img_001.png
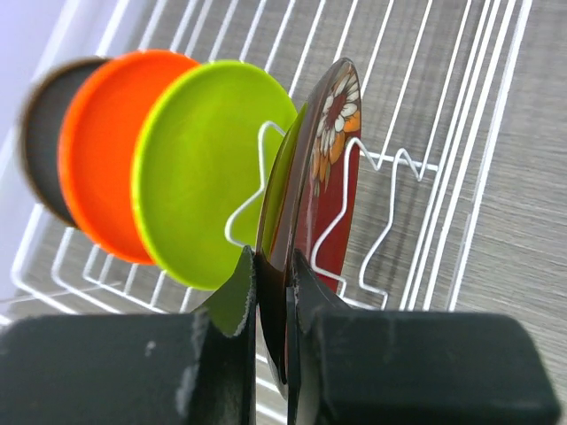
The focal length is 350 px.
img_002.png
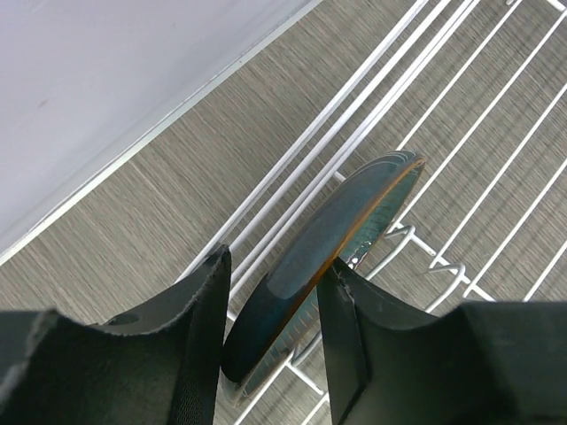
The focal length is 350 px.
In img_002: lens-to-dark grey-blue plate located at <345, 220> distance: 114 millimeters
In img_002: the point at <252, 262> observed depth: 232 millimeters
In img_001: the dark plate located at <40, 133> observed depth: 224 millimeters
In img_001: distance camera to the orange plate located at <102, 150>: 214 millimeters
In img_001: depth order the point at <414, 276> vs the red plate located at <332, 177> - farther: the point at <414, 276>
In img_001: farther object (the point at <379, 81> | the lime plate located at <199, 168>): the point at <379, 81>
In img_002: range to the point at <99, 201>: 234 millimeters
